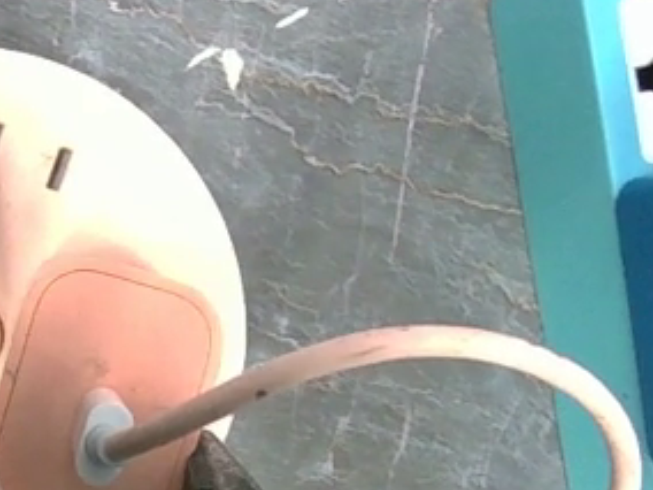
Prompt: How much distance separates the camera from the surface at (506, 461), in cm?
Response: 23.9

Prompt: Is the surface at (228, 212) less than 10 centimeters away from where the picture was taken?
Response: No.

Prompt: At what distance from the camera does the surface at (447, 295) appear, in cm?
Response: 23.5

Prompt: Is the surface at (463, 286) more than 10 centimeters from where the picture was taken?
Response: Yes.

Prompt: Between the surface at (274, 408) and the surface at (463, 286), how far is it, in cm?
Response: 5.2

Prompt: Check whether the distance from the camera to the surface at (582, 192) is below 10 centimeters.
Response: No.

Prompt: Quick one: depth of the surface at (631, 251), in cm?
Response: 21.2

